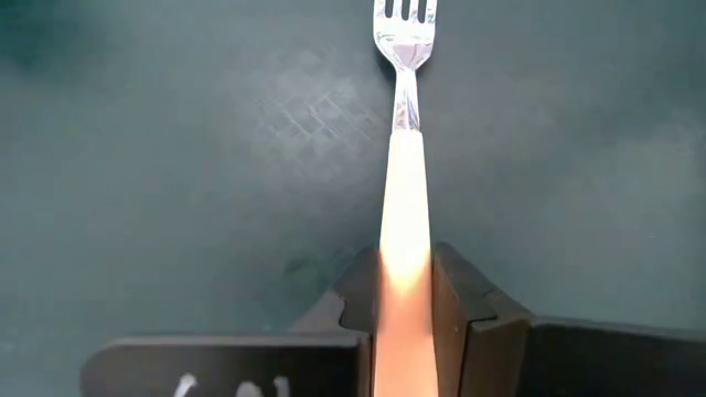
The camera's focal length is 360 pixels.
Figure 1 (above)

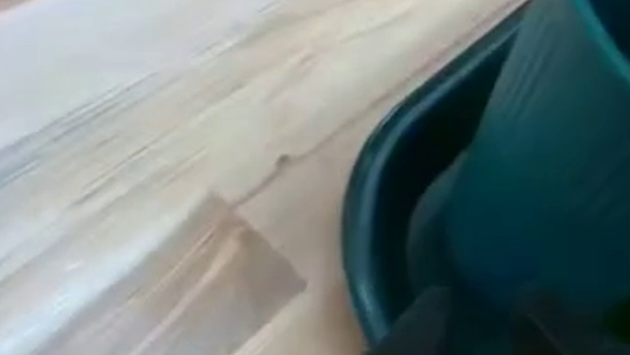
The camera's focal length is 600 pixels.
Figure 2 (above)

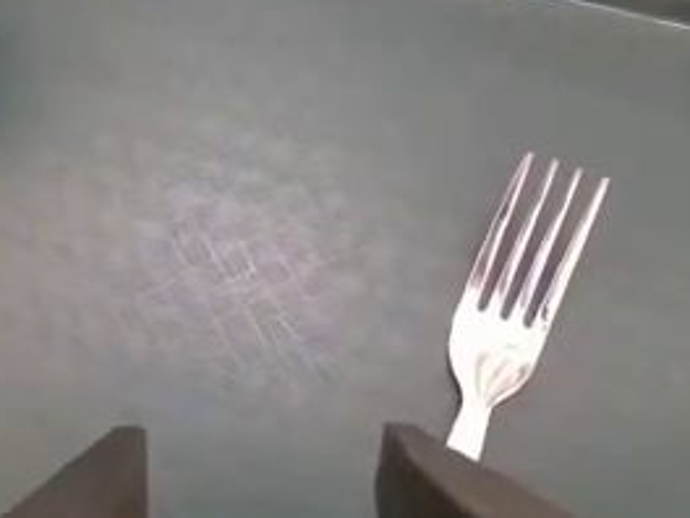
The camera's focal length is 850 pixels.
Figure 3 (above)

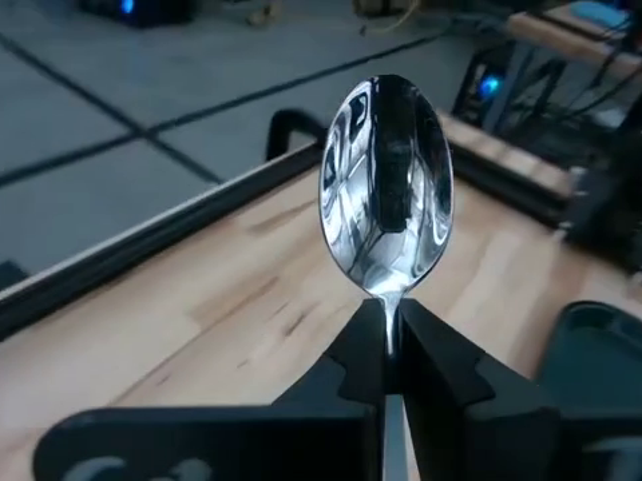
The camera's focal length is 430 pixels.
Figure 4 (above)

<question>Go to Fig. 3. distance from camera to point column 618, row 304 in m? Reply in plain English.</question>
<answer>Point column 618, row 304 appears at a camera distance of 0.251m.</answer>
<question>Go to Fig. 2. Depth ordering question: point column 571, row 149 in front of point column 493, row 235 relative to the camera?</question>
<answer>yes</answer>
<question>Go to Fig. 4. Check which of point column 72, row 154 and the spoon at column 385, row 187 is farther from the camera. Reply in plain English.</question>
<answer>Seen from the camera, of point column 72, row 154 and the spoon at column 385, row 187 the further one is point column 72, row 154.</answer>
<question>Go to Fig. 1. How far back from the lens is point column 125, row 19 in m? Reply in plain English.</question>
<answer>Measured from the camera, point column 125, row 19 is 0.130m away.</answer>
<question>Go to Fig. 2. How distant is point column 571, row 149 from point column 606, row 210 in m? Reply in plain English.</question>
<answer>Point column 571, row 149 lies at a distance from point column 606, row 210 of about 0.014m.</answer>
